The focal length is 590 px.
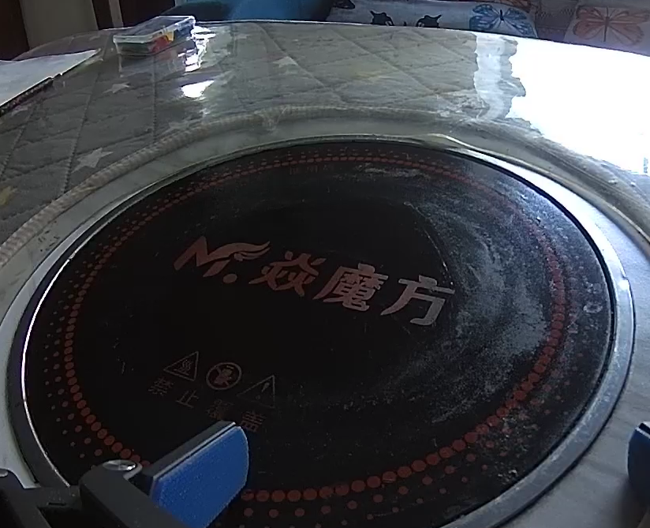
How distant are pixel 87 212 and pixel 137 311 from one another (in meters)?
0.094

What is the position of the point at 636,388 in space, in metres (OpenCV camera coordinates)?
(0.091, 0.037, 0.153)

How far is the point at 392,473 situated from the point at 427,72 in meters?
0.303

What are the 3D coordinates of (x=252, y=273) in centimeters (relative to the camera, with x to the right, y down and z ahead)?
(-2.8, 0.3, 22.5)

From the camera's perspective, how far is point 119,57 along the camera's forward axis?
0.526m

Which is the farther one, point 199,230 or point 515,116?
point 515,116

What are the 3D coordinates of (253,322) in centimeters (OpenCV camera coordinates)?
(-2.5, 2.0, 20.2)

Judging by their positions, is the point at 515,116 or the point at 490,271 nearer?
the point at 490,271

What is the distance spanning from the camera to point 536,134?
289mm

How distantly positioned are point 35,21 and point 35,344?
3162 mm

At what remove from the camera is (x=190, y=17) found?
1.730 feet

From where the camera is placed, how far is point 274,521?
0.139 m

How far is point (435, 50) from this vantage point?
1.376 feet

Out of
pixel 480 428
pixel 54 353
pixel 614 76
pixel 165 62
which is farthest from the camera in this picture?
pixel 165 62

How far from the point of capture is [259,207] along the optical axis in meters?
0.262

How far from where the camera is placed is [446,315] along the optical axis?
19.2 centimetres

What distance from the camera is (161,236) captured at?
0.841ft

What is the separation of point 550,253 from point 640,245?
38mm

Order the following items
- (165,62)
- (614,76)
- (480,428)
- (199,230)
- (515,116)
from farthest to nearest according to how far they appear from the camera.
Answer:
(165,62), (614,76), (515,116), (199,230), (480,428)

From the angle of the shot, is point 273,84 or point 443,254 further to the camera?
point 273,84

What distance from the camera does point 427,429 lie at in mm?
156

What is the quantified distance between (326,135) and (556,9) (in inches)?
59.34

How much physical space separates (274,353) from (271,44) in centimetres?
35.9
